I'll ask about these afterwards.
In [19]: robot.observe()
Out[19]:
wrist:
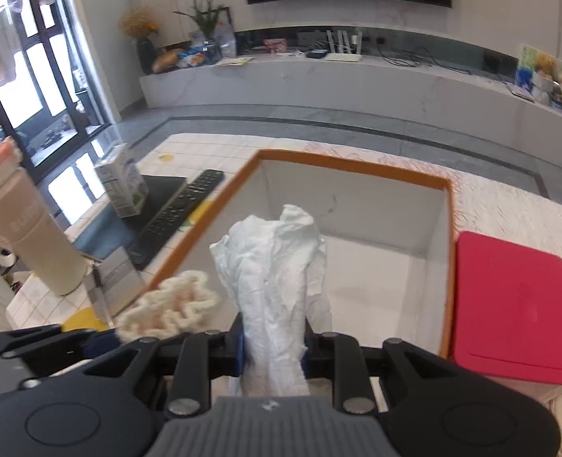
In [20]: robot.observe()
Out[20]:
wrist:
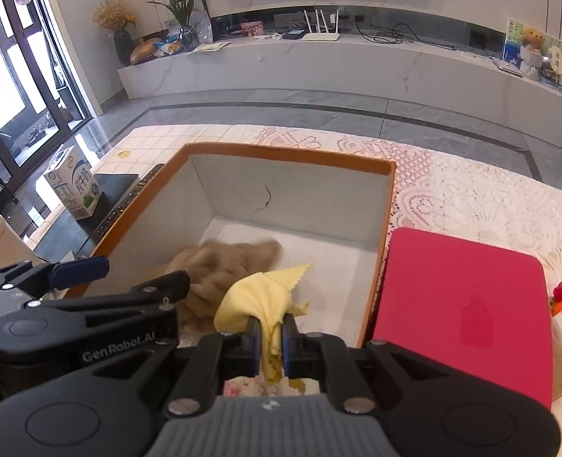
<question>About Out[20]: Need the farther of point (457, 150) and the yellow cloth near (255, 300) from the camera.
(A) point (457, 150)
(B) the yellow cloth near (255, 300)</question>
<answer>(A)</answer>
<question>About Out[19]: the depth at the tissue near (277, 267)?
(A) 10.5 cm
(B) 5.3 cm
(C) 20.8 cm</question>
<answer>(A)</answer>
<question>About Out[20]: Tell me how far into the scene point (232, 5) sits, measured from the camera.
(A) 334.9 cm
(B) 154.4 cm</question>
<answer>(B)</answer>
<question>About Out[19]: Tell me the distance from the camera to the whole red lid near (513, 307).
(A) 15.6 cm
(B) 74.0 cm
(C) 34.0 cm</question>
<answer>(A)</answer>
